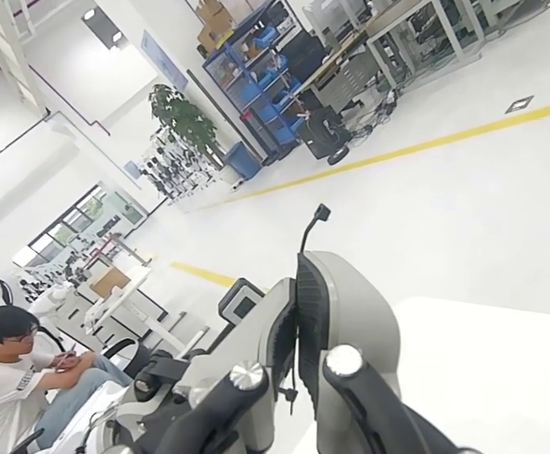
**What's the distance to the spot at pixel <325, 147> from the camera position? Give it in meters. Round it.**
Depth: 3.90 meters.

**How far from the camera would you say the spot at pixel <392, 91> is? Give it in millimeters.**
I'd say 3816 millimeters.

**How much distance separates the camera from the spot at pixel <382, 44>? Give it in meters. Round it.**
3.98 meters.

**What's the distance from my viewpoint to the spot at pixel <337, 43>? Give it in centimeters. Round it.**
Approximately 406 centimeters.

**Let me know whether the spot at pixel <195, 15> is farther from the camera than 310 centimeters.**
yes

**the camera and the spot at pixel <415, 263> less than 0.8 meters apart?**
no

